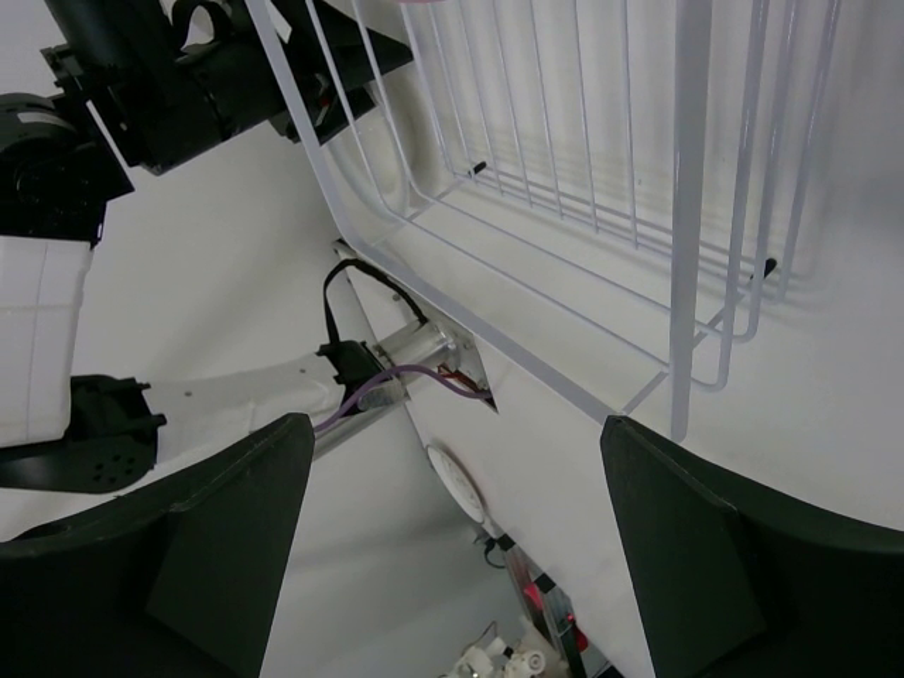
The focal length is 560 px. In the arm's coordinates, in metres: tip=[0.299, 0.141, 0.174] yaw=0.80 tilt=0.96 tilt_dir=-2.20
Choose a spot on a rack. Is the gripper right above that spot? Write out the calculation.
Rack: at (513, 105)
Where the gripper would land: (856, 161)
Gap right in the picture ≈ -0.197 m
Gap up in the picture ≈ -0.077 m (measured parallel to the ground, though from here the point appears above the landing spot)
Picture right, in the arm's axes = (cos(yaw), sin(yaw)) = (cos(0.80), sin(0.80)) = (0.697, 0.717)
Picture up, in the arm's axes = (-sin(yaw), cos(yaw)) = (-0.717, 0.697)
Move = gap right · picture right + gap up · picture up = -0.197 · (0.697, 0.717) + (-0.077) · (-0.717, 0.697) = (-0.082, -0.195) m
Target = tip + move = (0.299, 0.141) + (-0.082, -0.195) = (0.217, -0.054) m
Distance to move = √((-0.082)² + (-0.195)²) = 0.212 m
Lined up (within 0.02 m)? 0.212 ≥ 0.02, so no
